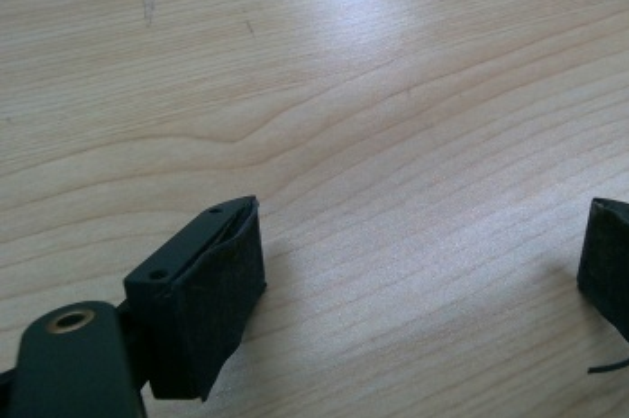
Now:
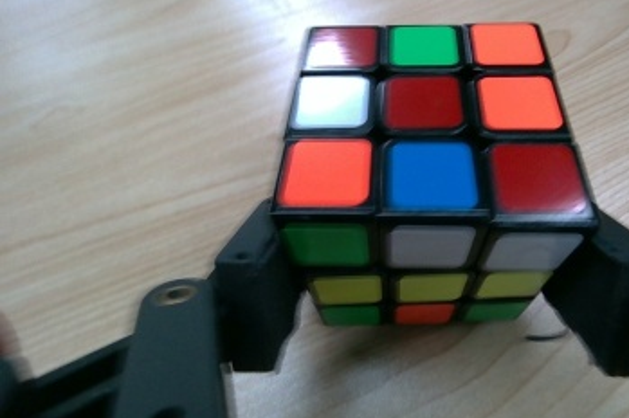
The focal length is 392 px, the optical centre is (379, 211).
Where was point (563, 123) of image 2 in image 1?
out of view
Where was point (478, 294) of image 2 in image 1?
out of view
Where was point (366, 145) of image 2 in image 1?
out of view
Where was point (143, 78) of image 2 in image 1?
out of view
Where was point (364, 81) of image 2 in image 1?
out of view
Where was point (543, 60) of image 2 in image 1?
out of view
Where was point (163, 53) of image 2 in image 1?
out of view
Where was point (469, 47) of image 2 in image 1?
out of view
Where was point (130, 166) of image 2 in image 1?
out of view
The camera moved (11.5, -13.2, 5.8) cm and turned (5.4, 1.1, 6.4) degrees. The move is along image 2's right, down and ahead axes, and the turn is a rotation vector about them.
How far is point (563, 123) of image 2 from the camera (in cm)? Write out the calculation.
Match in image 1: out of view, so can't triangulate
Depth ~ 7.3 cm
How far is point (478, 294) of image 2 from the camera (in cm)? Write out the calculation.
Match in image 1: out of view, so can't triangulate
Depth ~ 8.4 cm
